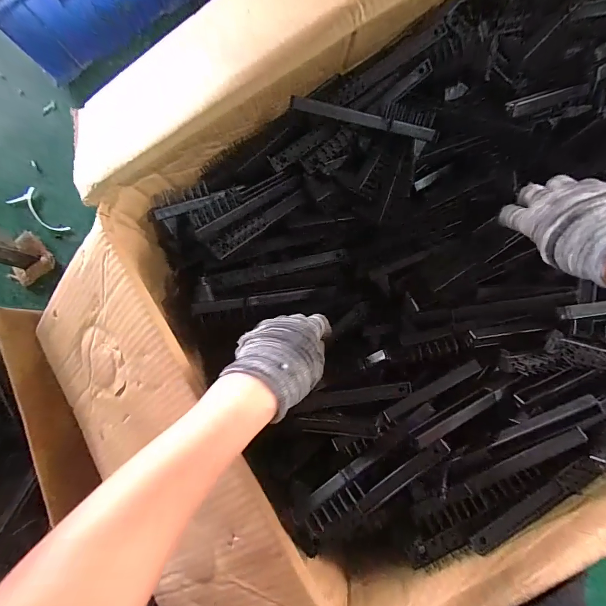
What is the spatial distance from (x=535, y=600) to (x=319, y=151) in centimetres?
47.2

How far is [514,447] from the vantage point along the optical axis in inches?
13.39

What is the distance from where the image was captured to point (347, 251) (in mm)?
445

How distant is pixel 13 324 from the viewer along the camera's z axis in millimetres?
427

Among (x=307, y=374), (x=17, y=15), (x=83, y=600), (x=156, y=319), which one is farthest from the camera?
(x=17, y=15)

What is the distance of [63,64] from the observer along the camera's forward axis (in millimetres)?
619

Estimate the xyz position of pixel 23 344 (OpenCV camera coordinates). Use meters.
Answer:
(-0.351, 0.052, 0.426)

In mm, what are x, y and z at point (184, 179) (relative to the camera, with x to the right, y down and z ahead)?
(-151, -157, 432)

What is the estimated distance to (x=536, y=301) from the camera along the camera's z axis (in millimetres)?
371

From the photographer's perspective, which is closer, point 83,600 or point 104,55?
point 83,600

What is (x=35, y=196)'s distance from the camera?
632mm

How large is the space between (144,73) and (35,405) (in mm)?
449

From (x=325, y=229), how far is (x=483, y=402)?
0.880 feet

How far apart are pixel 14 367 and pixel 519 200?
0.593m

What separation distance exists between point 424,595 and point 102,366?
397 millimetres

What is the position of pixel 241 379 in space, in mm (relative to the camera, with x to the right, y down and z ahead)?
(-47, 59, 262)

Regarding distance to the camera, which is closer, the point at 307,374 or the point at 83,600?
the point at 83,600

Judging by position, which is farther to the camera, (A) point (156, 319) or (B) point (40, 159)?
(B) point (40, 159)

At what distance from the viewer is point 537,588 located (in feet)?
0.864

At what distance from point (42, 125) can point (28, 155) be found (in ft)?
0.221

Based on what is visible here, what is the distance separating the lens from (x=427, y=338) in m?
0.396

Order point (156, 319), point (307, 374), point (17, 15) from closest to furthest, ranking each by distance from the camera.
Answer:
point (307, 374), point (156, 319), point (17, 15)

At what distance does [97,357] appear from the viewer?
1.263 ft
